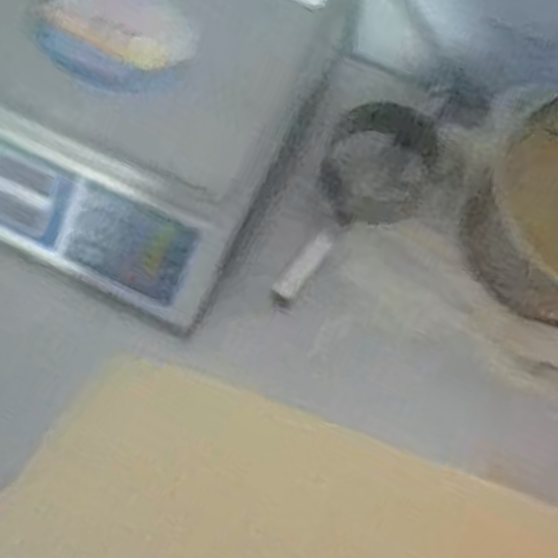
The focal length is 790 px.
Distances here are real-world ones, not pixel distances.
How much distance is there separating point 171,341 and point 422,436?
0.833 feet

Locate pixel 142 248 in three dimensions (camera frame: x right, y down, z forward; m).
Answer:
(-0.118, -0.026, 0.675)

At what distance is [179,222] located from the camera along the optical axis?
26.02 inches

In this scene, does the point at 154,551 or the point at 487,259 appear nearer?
the point at 154,551

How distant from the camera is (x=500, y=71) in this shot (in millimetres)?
731

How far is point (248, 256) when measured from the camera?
74.6 cm

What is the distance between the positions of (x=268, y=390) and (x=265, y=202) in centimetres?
18.0

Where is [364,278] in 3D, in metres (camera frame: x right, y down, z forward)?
(0.080, 0.000, 0.747)

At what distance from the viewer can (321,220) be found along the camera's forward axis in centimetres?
76.6

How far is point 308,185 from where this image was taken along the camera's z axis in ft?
2.519

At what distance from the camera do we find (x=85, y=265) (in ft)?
2.284

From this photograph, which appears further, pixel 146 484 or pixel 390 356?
pixel 390 356

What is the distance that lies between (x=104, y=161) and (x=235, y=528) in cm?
34.2

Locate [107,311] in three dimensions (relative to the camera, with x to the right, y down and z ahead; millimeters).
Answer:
(-156, 29, 707)

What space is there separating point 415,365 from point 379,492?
0.125 meters

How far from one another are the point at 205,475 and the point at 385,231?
28.0cm

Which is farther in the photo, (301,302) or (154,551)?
(301,302)

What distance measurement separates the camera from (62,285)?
2.314 feet

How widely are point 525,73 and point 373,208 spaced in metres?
0.177

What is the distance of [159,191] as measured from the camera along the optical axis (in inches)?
26.65

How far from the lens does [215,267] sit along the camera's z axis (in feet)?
2.307
